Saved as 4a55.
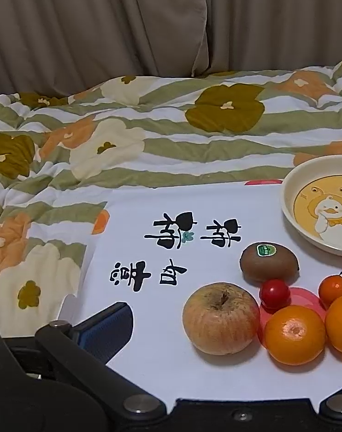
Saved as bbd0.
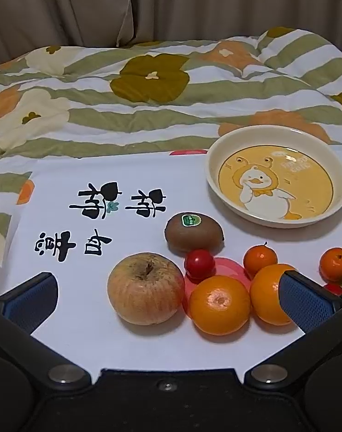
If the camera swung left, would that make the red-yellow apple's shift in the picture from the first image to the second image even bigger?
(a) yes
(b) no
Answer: (b)
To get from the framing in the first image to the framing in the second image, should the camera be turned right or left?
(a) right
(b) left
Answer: (a)
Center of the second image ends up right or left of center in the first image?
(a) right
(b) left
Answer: (a)
